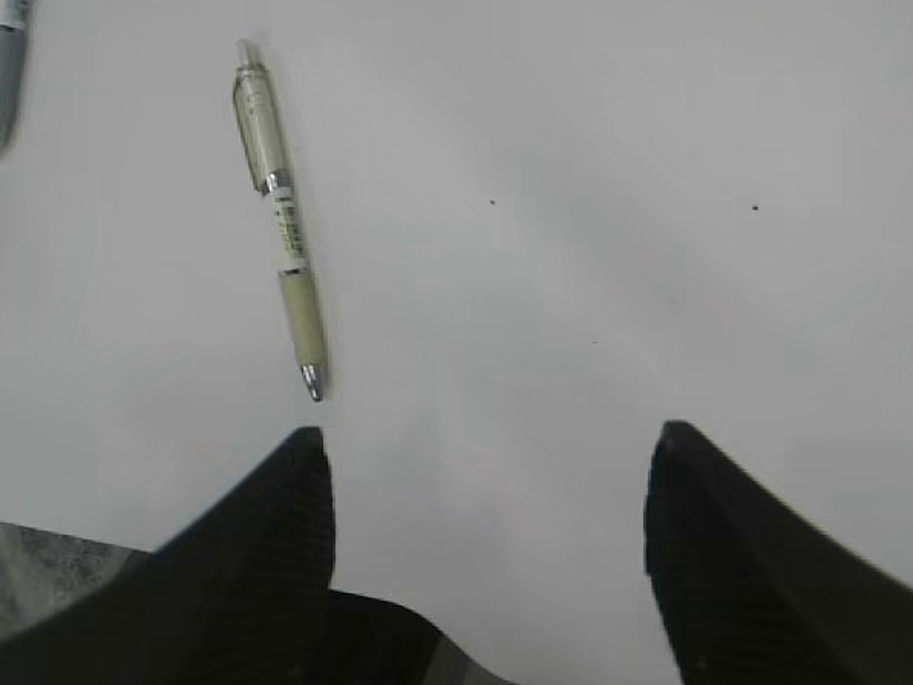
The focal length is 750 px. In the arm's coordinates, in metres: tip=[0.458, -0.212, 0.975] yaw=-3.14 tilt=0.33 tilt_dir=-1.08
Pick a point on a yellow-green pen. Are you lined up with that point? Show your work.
Yellow-green pen: pixel (279, 218)
Going straight down, the gripper lands at: (549, 287)
Gap right in the picture ≈ -0.110 m
Gap up in the picture ≈ 0.027 m
Picture right, in the arm's axes = (cos(yaw), sin(yaw)) = (cos(-3.14), sin(-3.14)) = (-1.000, -0.002)
Picture up, in the arm's axes = (-sin(yaw), cos(yaw)) = (0.002, -1.000)
Move = gap right * picture right + gap up * picture up = -0.110 * (-1.000, -0.002) + 0.027 * (0.002, -1.000) = (0.110, -0.027) m
Target = tip + move = (0.458, -0.212) + (0.110, -0.027) = (0.568, -0.239) m
Distance to move = sqrt(0.110^2 + (-0.027)^2) = 0.113 m
Lined up (within 0.02 m)? 0.113 >= 0.02, so no
